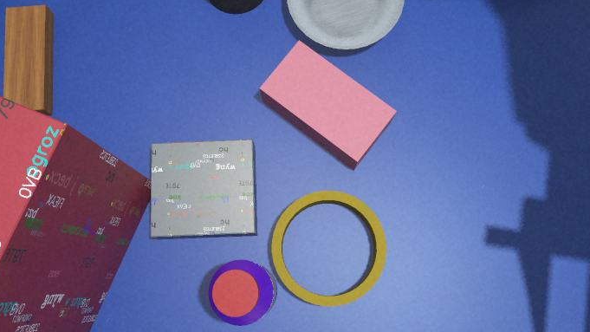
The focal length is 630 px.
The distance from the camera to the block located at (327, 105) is 51 cm.
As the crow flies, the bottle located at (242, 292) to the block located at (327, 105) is 18 cm.
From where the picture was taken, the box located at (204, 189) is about 51 cm away.
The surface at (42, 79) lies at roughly 54 cm from the camera.
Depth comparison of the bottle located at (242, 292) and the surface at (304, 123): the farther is the surface at (304, 123).
